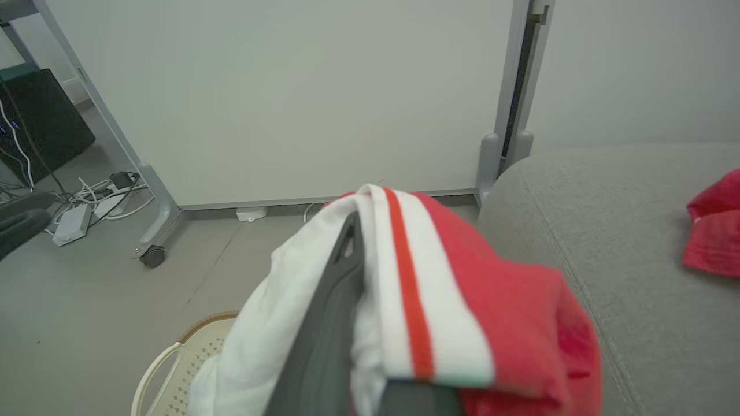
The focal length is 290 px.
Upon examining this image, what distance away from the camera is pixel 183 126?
28.19 inches

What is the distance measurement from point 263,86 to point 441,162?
468 millimetres

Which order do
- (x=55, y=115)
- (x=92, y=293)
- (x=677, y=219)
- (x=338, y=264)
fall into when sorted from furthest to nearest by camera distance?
(x=55, y=115), (x=92, y=293), (x=677, y=219), (x=338, y=264)

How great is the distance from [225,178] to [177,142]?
15.1 cm

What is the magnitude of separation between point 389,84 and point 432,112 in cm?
11.8

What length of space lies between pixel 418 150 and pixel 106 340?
0.878 meters

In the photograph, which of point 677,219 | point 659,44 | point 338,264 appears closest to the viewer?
point 338,264

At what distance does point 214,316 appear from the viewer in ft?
1.527

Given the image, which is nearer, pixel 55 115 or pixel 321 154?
pixel 321 154

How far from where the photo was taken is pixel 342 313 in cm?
6.6

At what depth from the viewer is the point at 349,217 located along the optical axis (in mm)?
95

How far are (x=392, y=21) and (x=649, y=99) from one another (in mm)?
593

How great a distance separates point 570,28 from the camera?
52.6cm

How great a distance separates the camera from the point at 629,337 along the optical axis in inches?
7.80

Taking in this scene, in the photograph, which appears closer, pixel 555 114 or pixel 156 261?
pixel 555 114

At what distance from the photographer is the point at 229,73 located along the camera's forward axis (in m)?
0.626

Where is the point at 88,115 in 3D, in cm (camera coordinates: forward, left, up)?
(213.3, 220.8, 73.0)

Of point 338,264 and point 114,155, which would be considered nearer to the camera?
point 338,264

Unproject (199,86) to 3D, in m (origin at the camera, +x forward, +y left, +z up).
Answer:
(0.647, 0.392, 0.282)

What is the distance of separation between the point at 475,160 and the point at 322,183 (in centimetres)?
41.8

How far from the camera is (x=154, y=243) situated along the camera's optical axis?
82.1 centimetres

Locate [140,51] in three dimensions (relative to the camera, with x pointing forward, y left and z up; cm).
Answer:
(60.4, 50.4, 34.7)

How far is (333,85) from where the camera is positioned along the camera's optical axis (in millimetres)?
630
